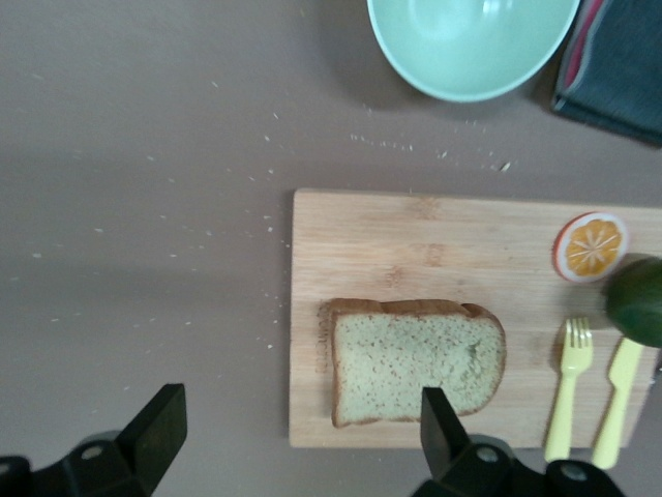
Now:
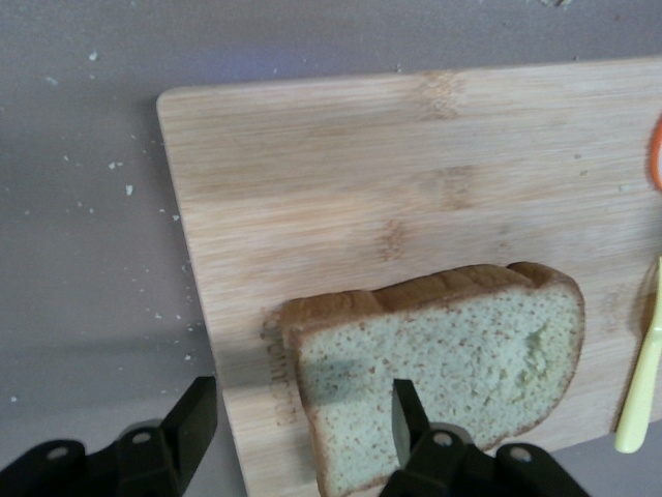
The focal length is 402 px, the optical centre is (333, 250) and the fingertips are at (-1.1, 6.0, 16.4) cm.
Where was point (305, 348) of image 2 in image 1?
[339, 322]
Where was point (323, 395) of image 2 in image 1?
[344, 352]
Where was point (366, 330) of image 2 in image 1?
[372, 320]
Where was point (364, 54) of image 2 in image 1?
[393, 182]
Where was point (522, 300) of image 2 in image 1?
[463, 323]
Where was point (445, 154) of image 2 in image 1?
[427, 237]
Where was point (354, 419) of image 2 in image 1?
[358, 373]
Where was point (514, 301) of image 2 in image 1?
[458, 323]
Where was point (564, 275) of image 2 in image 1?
[491, 314]
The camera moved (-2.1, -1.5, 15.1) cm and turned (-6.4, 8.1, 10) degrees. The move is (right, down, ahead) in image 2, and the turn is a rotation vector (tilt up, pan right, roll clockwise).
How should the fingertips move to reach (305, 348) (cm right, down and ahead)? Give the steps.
In image 1: (339, 322)
Lens distortion: small
With the camera's turn undone = (339, 322) rotated by (6.4, -8.1, -10) degrees = (291, 280)
Disparity in y = 280 − 348 = -68 px
Pixels from centre = 280 − 250 = 30 px
Depth = (focal length × move down − pixels from centre × move ahead) / disparity = (402 × (-1.5) − 30 × 15.1) / (-68) = (-603 − 453) / (-68) = -1056 / (-68) = 15.5 cm
Right of the camera = (x − centre x) × depth / focal length = (305 − 333) × 15.5 / 402 = -1.1 cm
Down from the camera = (y − centre y) × depth / focal length = (348 − 250) × 15.5 / 402 = 3.8 cm
From the fingertips = (right, down, depth) − fingertips = (-1.1, 3.8, 15.5) − (-1.1, 6.0, 16.4) = (0.0, -2.2, -0.9) cm
Between the fingers? no
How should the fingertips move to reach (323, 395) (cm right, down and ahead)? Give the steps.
In image 1: (344, 352)
Lens distortion: small
With the camera's turn undone = (344, 352) rotated by (6.4, -8.1, -10) degrees = (301, 307)
Disparity in y = 307 − 395 = -88 px
Pixels from centre = 307 − 250 = 57 px
Depth = (focal length × move down − pixels from centre × move ahead) / disparity = (402 × (-1.5) − 57 × 15.1) / (-88) = (-603 − 860.7) / (-88) = -1463.7 / (-88) = 16.6 cm
Right of the camera = (x − centre x) × depth / focal length = (323 − 333) × 16.6 / 402 = -0.4 cm
Down from the camera = (y − centre y) × depth / focal length = (395 − 250) × 16.6 / 402 = 6.0 cm
From the fingertips = (right, down, depth) − fingertips = (-0.4, 6.0, 16.6) − (-1.1, 6.0, 16.4) = (0.7, 0.0, 0.2) cm
Between the fingers? yes
